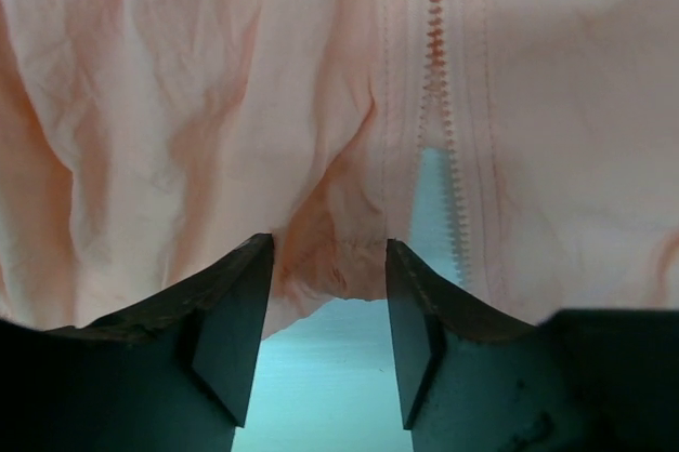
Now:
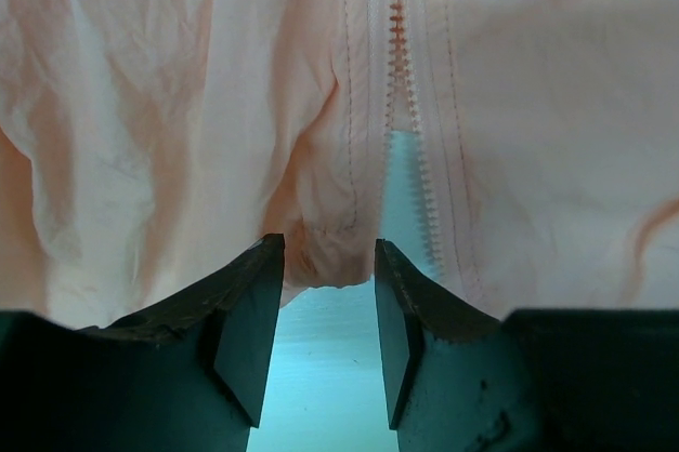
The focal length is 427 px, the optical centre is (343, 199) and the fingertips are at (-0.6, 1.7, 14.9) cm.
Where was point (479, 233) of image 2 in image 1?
[508, 248]
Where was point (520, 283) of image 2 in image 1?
[546, 298]
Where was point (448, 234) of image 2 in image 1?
[479, 248]
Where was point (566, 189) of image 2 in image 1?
[593, 206]
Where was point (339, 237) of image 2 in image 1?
[368, 251]
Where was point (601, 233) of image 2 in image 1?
[626, 250]
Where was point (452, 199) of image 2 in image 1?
[483, 216]
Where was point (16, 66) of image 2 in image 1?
[67, 83]
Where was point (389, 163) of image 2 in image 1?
[423, 180]
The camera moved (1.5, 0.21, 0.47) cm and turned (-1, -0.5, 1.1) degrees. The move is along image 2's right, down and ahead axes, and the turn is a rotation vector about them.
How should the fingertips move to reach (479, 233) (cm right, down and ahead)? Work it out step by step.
In image 1: (508, 248)
Lens distortion: small
Corrected for the turn = (508, 248) rotated by (1, 0.5, -1.1) degrees = (513, 237)
Parallax in x = 513 − 479 = 34 px
Pixels from centre = 513 − 343 = 170 px
Depth = (focal length × move right − pixels from centre × move ahead) ÷ parallax = (427 × 1.5 − 170 × 0.47) ÷ 34 = (640.5 − 79.9) ÷ 34 = 560.6 ÷ 34 = 16.5 cm
Right of the camera = (x − centre x) × depth ÷ focal length = (479 − 343) × 16.5 ÷ 427 = 5.3 cm
Down from the camera = (y − centre y) × depth ÷ focal length = (233 − 199) × 16.5 ÷ 427 = 1.3 cm
From the fingertips = (right, down, depth) − fingertips = (5.3, 1.3, 16.5) − (-0.6, 1.7, 14.9) = (5.9, -0.4, 1.6) cm
Between the fingers? no
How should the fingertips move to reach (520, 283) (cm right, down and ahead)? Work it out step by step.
In image 1: (546, 298)
Lens distortion: small
Corrected for the turn = (546, 298) rotated by (1, 0.5, -1.1) degrees = (552, 287)
Parallax in x = 552 − 520 = 32 px
Pixels from centre = 552 − 343 = 209 px
Depth = (focal length × move right − pixels from centre × move ahead) ÷ parallax = (427 × 1.5 − 209 × 0.47) ÷ 32 = (640.5 − 98.23) ÷ 32 = 542.27 ÷ 32 = 16.9 cm
Right of the camera = (x − centre x) × depth ÷ focal length = (520 − 343) × 16.9 ÷ 427 = 7.0 cm
Down from the camera = (y − centre y) × depth ÷ focal length = (283 − 199) × 16.9 ÷ 427 = 3.3 cm
From the fingertips = (right, down, depth) − fingertips = (7.0, 3.3, 16.9) − (-0.6, 1.7, 14.9) = (7.6, 1.6, 2.0) cm
Between the fingers? no
